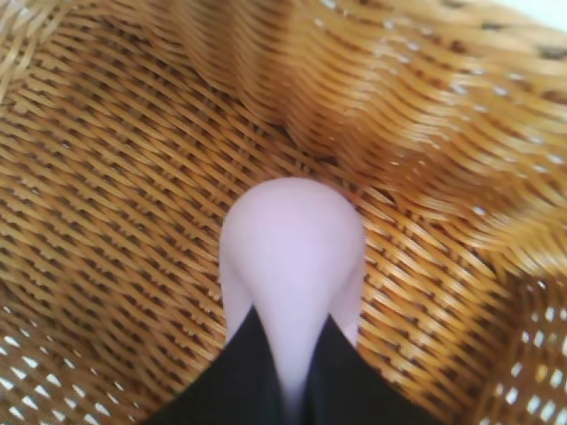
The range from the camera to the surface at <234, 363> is 82 mm.
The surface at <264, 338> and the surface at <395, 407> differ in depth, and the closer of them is the surface at <395, 407>.
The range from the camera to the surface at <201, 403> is 69 mm.
